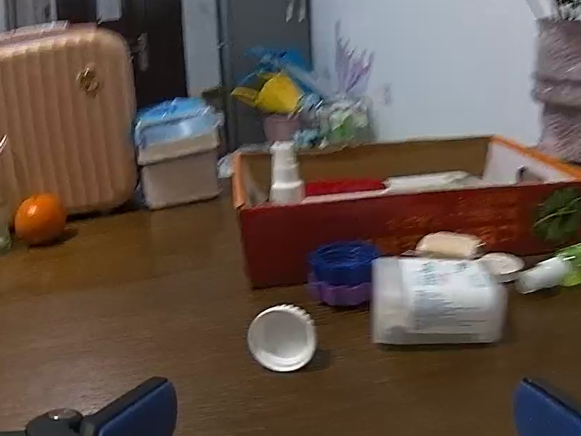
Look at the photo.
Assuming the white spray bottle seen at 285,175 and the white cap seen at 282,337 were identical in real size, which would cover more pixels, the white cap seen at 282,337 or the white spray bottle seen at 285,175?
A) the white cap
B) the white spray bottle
A

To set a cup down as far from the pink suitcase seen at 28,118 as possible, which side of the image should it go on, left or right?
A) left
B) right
B

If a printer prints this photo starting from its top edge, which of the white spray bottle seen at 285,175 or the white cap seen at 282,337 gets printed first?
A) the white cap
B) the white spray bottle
B

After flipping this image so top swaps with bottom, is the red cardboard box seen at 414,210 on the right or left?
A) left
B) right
B

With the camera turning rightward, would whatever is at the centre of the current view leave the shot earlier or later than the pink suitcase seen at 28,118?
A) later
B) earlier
A

